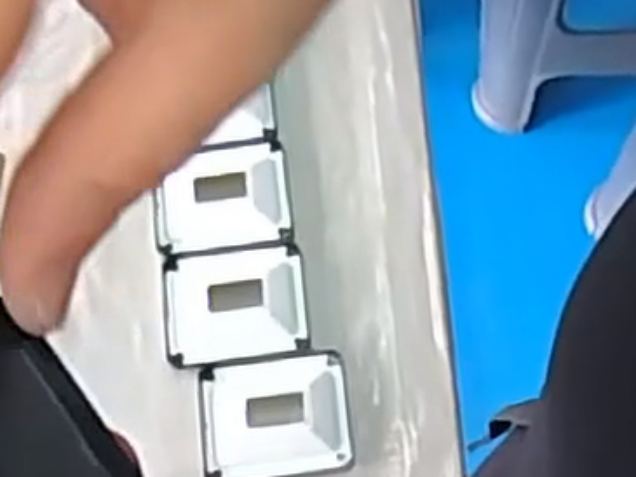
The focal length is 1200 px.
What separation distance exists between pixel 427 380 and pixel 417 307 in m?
0.043

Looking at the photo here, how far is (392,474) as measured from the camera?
64.7 cm

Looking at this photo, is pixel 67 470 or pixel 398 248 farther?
pixel 398 248

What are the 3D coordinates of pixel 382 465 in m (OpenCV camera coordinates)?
(0.035, 0.123, 0.649)

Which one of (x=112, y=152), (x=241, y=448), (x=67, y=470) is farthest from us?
(x=241, y=448)

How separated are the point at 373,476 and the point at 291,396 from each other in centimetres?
6.2

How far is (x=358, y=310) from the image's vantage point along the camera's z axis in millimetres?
685

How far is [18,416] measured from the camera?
217 mm

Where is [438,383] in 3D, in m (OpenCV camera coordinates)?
(0.068, 0.082, 0.676)

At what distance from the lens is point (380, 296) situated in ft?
2.256

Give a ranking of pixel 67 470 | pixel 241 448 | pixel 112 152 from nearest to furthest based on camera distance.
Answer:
pixel 112 152, pixel 67 470, pixel 241 448

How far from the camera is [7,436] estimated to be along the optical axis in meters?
0.215

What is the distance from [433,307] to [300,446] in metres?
0.111

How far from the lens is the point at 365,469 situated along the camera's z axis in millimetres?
648

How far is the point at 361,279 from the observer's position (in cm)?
68.9

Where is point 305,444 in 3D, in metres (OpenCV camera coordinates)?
(-0.006, 0.113, 0.656)

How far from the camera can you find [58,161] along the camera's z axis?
0.185 metres

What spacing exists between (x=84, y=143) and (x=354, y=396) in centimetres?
49.7

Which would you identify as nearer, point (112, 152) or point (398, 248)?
point (112, 152)

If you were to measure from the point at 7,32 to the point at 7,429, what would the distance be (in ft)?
0.268

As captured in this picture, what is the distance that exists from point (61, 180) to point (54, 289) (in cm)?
1.7

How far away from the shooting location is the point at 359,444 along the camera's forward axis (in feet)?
2.146
